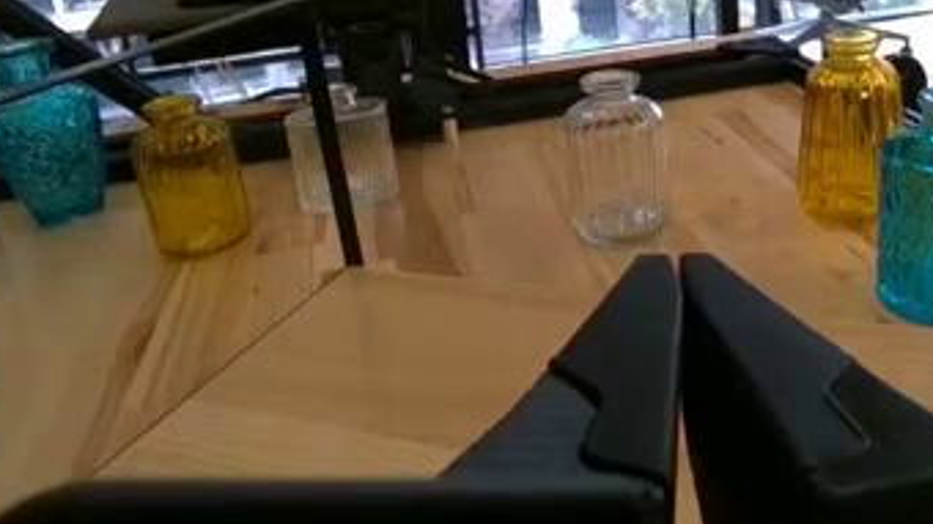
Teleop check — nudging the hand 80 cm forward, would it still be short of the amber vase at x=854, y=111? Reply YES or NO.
NO
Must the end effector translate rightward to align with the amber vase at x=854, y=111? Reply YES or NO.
YES
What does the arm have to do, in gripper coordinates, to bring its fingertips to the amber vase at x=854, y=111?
right 14.3 cm; down 11.5 cm; forward 40.8 cm
